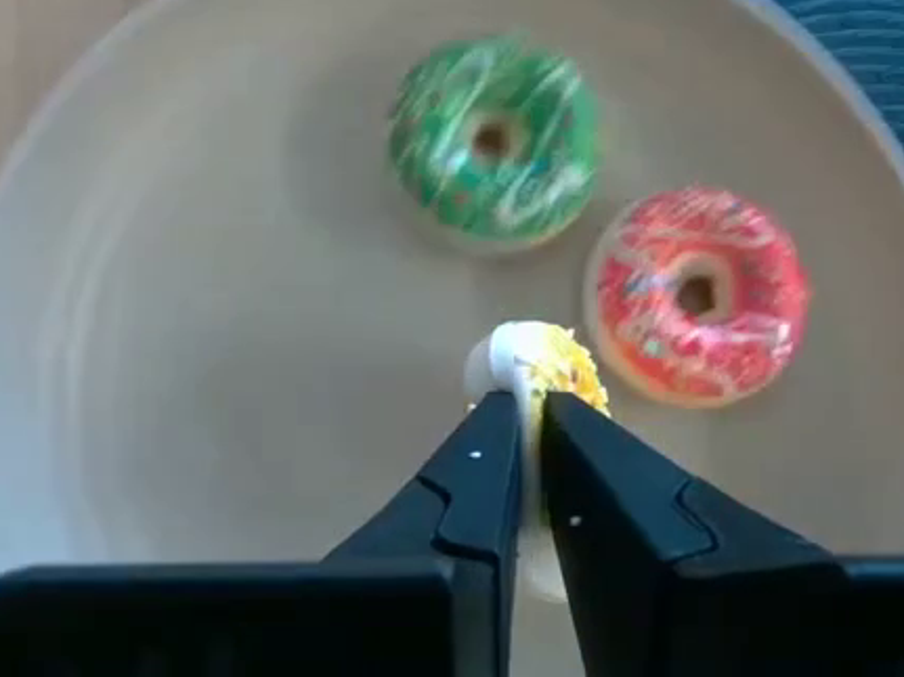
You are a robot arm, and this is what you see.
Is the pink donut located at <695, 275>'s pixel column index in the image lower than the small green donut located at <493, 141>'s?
no

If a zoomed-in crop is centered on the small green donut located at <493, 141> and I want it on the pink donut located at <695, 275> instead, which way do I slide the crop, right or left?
right

